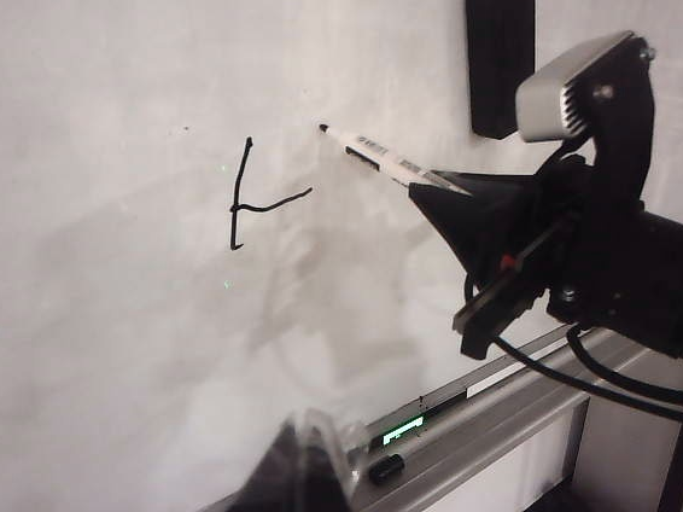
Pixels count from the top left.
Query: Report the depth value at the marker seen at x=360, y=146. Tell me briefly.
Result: The camera is 35.1 cm from the marker seen at x=360, y=146.
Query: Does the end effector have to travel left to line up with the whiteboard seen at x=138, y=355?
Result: Yes
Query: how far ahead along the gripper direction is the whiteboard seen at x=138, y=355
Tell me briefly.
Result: 19.0 cm or so.
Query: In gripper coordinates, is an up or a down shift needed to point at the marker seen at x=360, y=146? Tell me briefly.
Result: The gripper should go down.
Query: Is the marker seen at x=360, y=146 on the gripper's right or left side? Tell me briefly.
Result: Right.
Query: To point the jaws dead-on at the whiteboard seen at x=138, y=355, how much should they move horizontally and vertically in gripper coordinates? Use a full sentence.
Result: The gripper should go 12.3 cm to the left and 15.4 cm down.
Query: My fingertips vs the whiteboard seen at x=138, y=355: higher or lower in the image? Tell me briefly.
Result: In the image, the fingertips appear lower than the whiteboard seen at x=138, y=355.
